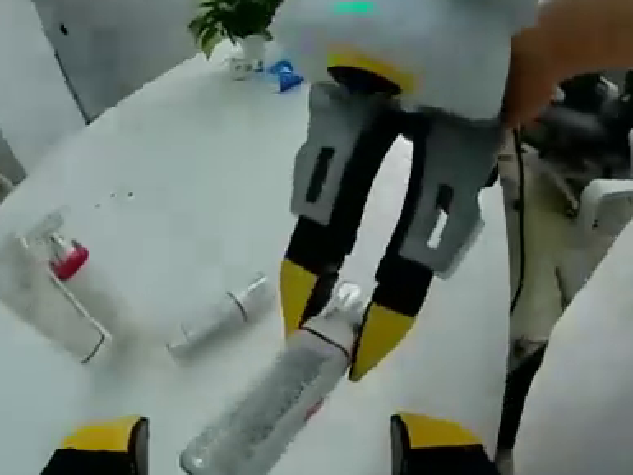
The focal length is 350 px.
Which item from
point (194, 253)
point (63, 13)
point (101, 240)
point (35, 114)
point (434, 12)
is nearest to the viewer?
point (434, 12)

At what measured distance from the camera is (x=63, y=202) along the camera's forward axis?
0.593 m

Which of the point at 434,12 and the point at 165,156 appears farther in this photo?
the point at 165,156

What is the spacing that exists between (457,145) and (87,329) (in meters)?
0.350

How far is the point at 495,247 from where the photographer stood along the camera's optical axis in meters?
0.371

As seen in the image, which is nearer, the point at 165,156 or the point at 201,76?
the point at 165,156

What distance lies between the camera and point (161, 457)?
0.787 ft

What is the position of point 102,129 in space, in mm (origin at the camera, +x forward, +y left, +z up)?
(884, 638, 348)

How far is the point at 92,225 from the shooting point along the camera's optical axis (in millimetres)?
506

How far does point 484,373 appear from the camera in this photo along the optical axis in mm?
270

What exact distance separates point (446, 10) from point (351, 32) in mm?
28

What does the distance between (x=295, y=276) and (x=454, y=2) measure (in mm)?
135

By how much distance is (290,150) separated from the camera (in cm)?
57.2

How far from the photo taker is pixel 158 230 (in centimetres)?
46.6

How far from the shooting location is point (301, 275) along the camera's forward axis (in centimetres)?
16.7

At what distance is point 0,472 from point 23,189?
802 millimetres

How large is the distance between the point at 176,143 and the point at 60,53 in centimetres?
330.3

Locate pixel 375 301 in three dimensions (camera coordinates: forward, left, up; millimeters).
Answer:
(154, -27, -28)

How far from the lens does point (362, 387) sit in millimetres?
279

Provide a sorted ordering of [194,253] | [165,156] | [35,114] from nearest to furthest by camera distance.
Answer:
[194,253], [165,156], [35,114]

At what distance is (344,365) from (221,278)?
0.266 m

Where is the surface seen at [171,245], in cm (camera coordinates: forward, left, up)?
(44.0, 19.4, -1.0)

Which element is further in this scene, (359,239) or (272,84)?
(272,84)
